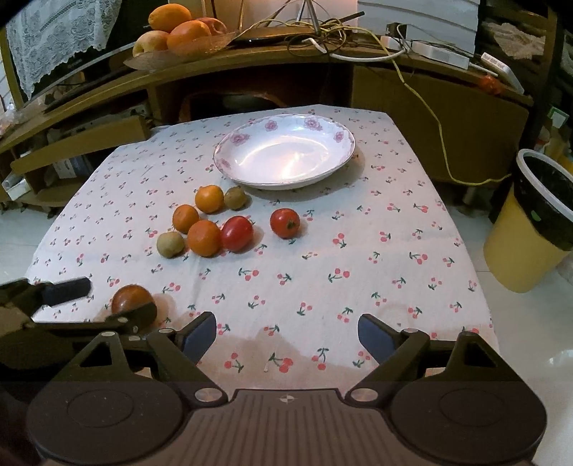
[request] Would a finger opening of 2 cm be wide enough for the oval red tomato at (237,228)? Write 1 for yes and 0 for no.
[reply] 0
[request] the move from the oval red tomato at (237,228) to the white flowered plate at (289,151) in camera left/right, up/down, forward/back?
[reply] 5.0 cm right, 12.0 cm up and 11.0 cm forward.
